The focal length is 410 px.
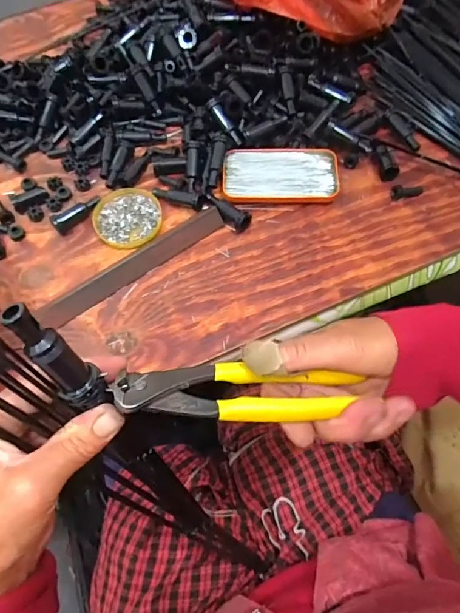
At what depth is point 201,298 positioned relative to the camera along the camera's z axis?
0.477 metres

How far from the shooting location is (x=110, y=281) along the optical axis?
480 millimetres

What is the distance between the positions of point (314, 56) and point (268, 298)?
0.363 meters

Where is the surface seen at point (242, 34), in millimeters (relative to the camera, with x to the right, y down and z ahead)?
(17, -381, 575)

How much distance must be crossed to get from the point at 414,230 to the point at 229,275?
0.768ft

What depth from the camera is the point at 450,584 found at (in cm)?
33.5

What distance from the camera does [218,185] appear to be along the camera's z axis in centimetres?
52.5

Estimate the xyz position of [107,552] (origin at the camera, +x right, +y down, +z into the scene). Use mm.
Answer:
(-159, 318, 532)

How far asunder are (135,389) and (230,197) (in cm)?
34.3

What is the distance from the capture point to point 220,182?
52.5 cm

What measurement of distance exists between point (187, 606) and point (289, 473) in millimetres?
190

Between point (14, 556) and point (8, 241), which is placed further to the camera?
point (8, 241)

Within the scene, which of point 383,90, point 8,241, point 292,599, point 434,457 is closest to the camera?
point 292,599

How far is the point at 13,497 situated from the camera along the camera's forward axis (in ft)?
0.675

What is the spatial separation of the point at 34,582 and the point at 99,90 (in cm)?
56.7

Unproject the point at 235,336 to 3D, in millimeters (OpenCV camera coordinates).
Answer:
(6, 33, 458)

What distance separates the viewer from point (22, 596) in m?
0.237

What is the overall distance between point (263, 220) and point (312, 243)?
0.225ft

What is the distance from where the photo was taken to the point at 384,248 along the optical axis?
49.3cm

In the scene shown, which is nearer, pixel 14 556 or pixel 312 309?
pixel 14 556

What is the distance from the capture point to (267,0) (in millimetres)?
560

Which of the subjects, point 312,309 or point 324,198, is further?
point 324,198

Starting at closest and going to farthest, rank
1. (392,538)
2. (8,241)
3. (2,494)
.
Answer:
1. (2,494)
2. (392,538)
3. (8,241)
